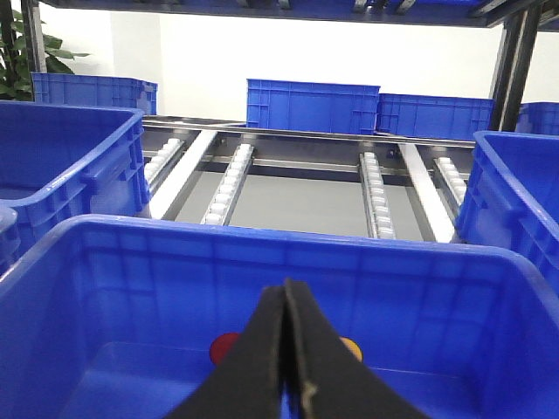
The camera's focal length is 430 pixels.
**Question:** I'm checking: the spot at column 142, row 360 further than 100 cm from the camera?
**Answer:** No

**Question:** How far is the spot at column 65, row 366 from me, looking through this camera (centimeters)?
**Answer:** Depth: 41.1 cm.

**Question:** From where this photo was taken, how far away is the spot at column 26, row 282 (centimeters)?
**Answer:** Approximately 34.5 cm.

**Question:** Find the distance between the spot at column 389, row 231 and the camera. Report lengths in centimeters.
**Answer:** I'd say 72.1 cm.

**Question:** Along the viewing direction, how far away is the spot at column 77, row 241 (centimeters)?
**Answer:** Estimated at 41.1 cm.

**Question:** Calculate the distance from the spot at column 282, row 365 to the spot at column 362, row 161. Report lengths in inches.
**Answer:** Straight line: 37.8 in.

